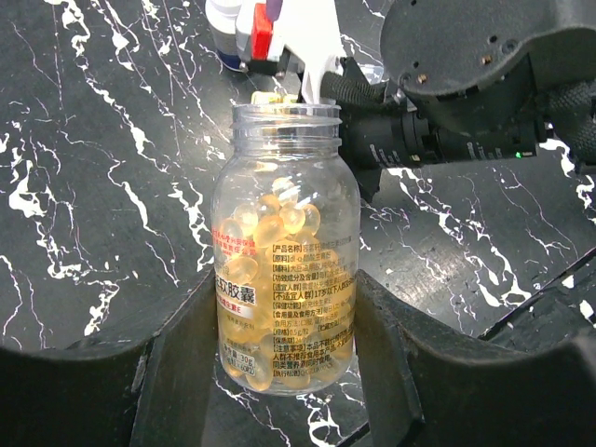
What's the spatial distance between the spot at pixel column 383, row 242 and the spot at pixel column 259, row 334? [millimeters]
255
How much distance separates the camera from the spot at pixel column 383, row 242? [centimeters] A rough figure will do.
35
